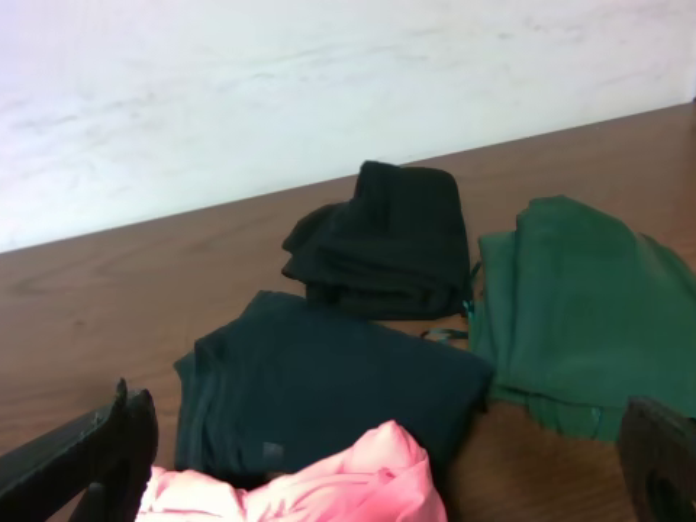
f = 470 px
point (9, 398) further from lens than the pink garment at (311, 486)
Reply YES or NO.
YES.
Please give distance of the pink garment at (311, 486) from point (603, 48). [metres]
A string stretched from the pink garment at (311, 486) to point (603, 48) would measure 0.620 m.
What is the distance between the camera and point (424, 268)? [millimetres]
Seen from the camera, point (424, 268) lies at a depth of 336 mm.
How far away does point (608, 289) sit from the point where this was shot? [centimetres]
The estimated depth of point (608, 289) from the camera is 26.3 cm.
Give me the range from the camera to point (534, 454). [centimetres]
In camera coordinates, point (534, 454) has a depth of 25.2 cm.
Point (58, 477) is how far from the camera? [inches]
The camera is separated from point (58, 477) by 2.9 in.
